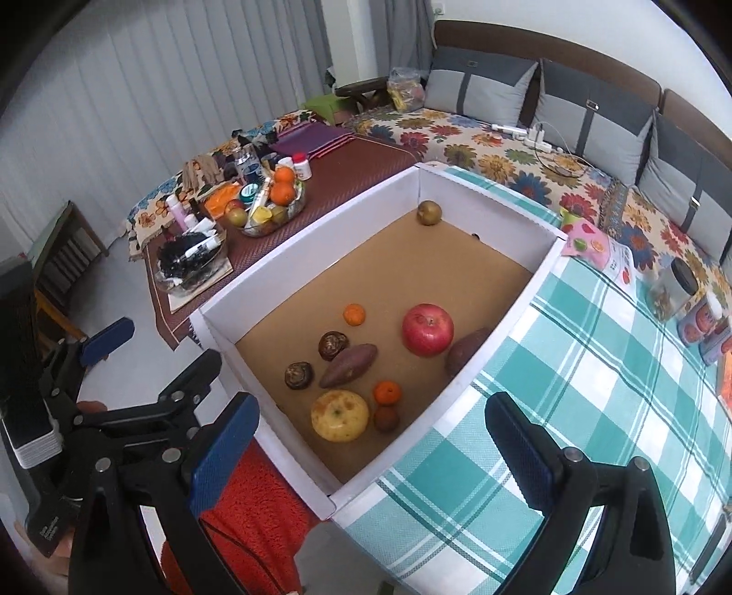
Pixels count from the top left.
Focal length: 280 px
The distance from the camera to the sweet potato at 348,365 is 35.2 centimeters.
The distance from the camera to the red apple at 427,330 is 34.1 centimeters.
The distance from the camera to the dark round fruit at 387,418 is 32.3 centimeters.
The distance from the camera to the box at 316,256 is 44.9 centimeters.
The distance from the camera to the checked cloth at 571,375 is 33.6 centimeters.
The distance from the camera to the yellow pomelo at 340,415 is 30.0 centimeters.
